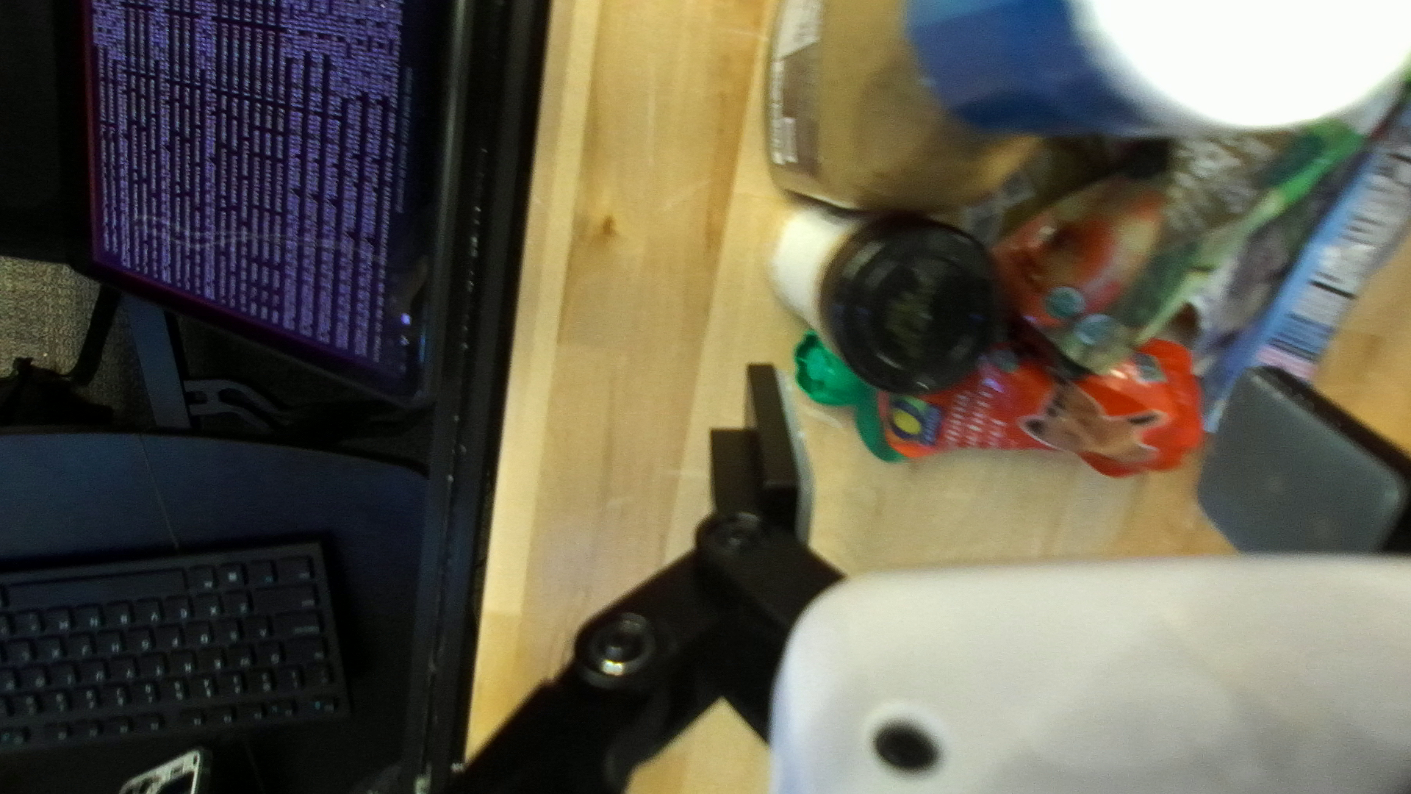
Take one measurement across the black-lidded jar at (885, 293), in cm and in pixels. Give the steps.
True span ≈ 4.4 cm
Edge pixels: (877, 387), (893, 215)
Apparent span = √((893 − 877)² + (387 − 215)²) = 173 px
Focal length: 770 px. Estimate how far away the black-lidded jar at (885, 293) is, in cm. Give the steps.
Distance from the camera = focal length × true span ÷ apparent span = 770 × 4.4 ÷ 173 = 19.6 cm
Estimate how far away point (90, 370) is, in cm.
117.5
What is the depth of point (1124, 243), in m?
0.25
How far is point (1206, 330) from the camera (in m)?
0.28
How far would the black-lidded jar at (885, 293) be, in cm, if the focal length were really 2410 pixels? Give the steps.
Distance from the camera = focal length × true span ÷ apparent span = 2410 × 4.4 ÷ 173 = 61.3 cm
